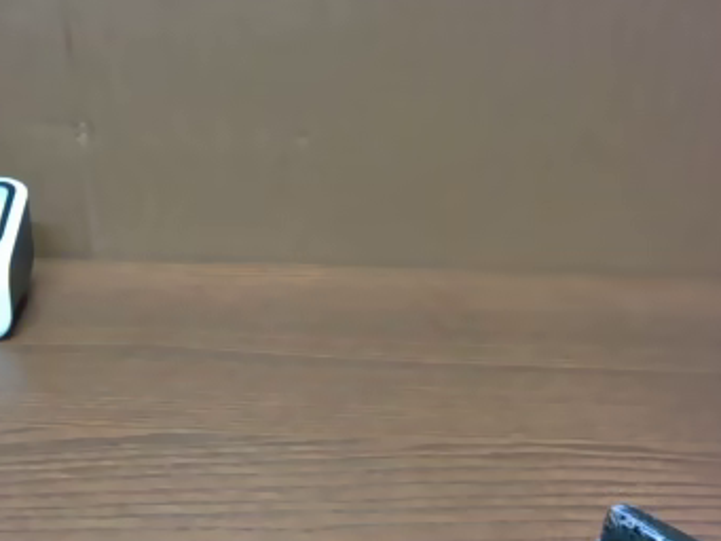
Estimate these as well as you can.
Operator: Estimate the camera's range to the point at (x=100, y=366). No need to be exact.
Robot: The point at (x=100, y=366) is at a depth of 45 cm.
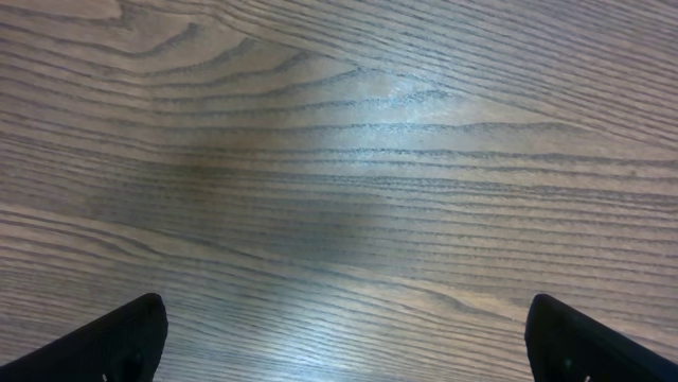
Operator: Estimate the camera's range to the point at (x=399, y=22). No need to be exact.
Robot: The point at (x=399, y=22) is at a depth of 20 cm.
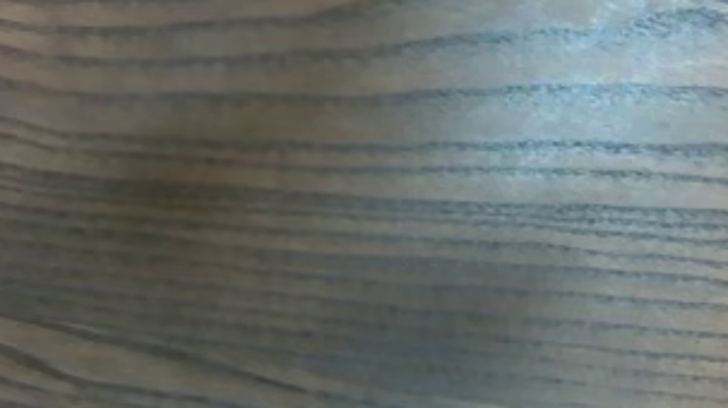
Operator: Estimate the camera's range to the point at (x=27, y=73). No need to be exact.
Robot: The point at (x=27, y=73) is at a depth of 21 cm.
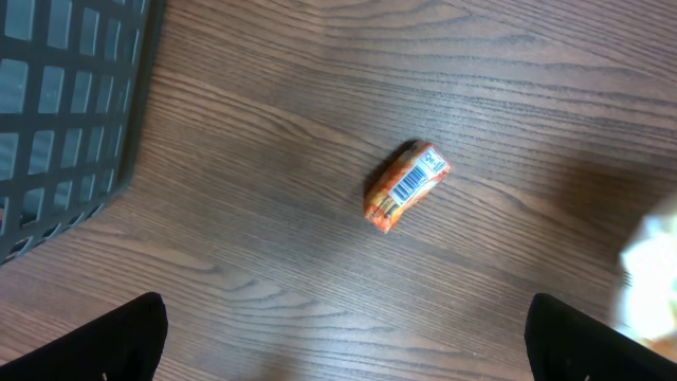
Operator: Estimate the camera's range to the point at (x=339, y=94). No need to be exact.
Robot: The point at (x=339, y=94) is at a depth of 29 cm.
